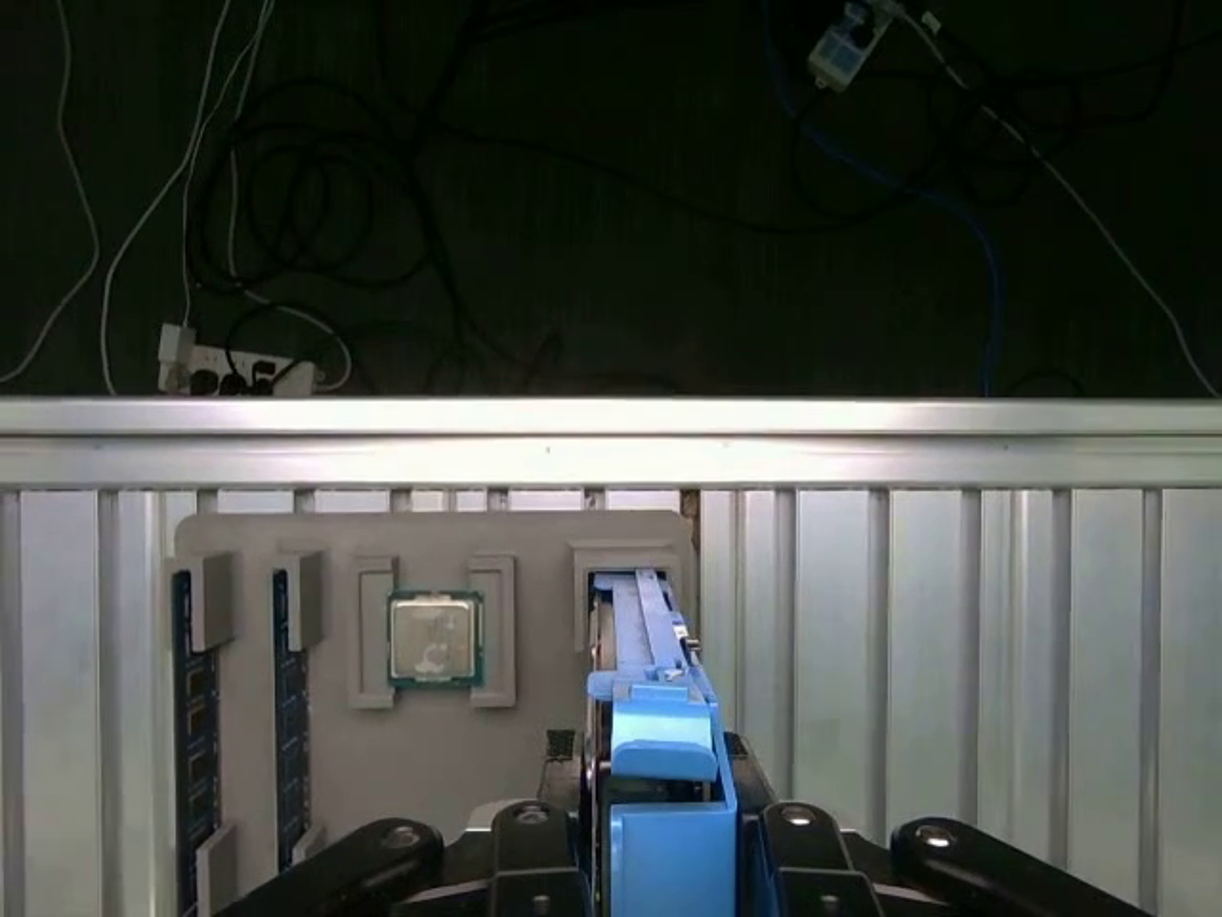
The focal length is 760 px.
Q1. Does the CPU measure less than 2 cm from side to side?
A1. no

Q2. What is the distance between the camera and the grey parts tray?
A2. about 30.7 cm

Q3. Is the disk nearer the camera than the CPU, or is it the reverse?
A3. the disk

